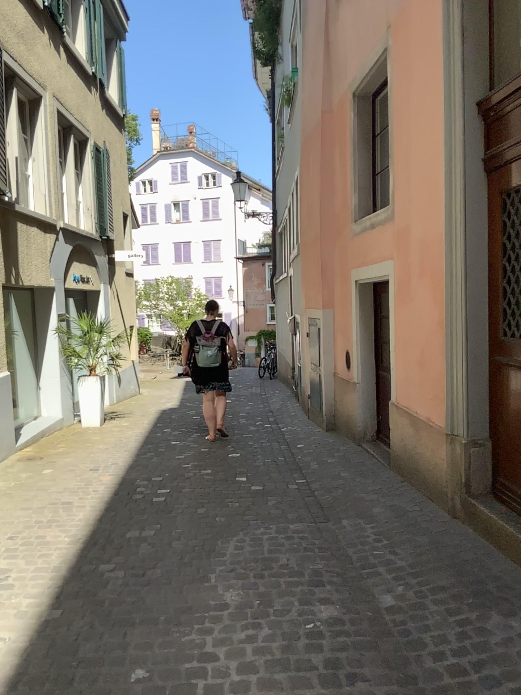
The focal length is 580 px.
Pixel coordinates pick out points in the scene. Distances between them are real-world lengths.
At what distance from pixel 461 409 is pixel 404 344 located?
979 mm

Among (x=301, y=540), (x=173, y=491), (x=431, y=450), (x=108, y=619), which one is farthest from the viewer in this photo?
(x=173, y=491)

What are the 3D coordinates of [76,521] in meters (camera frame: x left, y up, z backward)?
(1.26, -1.19, -3.92)

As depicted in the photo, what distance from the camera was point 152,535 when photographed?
12.0 ft

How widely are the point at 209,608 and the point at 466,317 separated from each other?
218cm

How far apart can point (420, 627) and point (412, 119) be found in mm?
3272

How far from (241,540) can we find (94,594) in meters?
0.99

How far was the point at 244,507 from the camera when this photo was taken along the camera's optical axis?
417 cm

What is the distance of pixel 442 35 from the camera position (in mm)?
3393

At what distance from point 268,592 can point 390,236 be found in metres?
2.93

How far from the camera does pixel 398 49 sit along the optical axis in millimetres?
4309

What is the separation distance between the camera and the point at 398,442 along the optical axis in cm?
458

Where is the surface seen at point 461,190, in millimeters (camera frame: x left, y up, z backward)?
(-1184, 921, -3430)

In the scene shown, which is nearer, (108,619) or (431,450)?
(108,619)

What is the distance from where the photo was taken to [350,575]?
300 cm

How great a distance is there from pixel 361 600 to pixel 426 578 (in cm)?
38

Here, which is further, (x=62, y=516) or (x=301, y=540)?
(x=62, y=516)

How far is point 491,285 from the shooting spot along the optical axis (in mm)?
3350

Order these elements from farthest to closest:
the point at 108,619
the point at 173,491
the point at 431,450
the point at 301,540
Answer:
the point at 173,491, the point at 431,450, the point at 301,540, the point at 108,619

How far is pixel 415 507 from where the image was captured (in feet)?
12.7

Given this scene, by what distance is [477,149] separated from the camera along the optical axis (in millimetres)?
3350

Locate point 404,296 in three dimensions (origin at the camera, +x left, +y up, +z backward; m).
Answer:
(-1.08, 0.37, -4.36)

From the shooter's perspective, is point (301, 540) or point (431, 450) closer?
point (301, 540)
